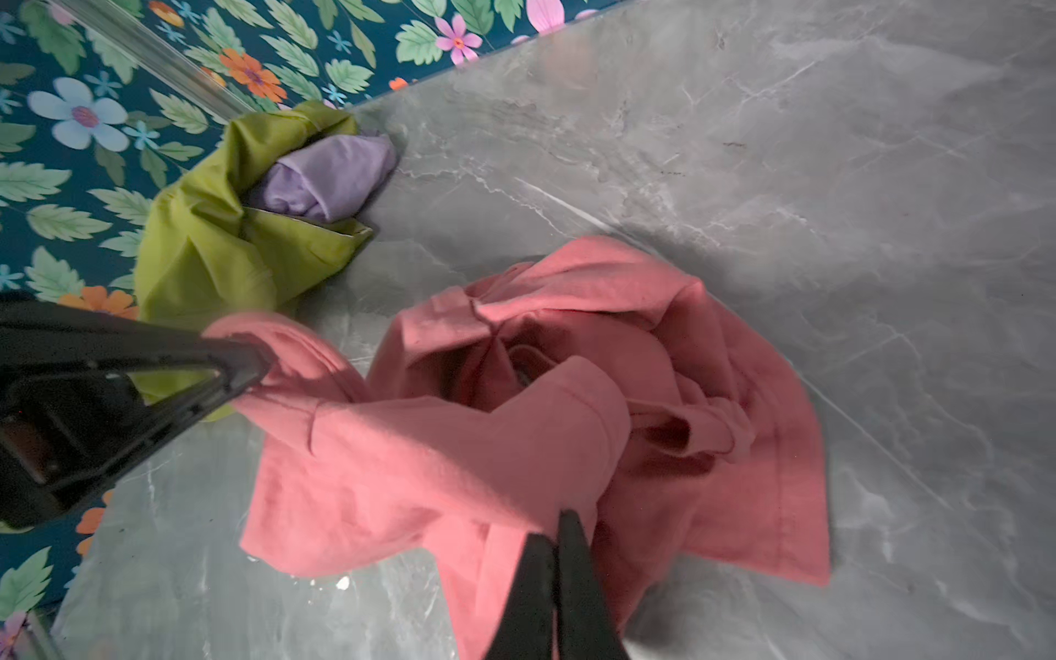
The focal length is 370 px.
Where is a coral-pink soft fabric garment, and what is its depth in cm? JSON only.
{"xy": [647, 427], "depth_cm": 18.0}
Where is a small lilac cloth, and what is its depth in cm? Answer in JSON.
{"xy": [320, 182], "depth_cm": 39.1}
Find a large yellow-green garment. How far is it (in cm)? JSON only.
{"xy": [229, 257], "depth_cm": 34.9}
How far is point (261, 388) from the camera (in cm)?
16.4
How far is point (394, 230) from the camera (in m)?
0.407
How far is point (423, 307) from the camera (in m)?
0.205
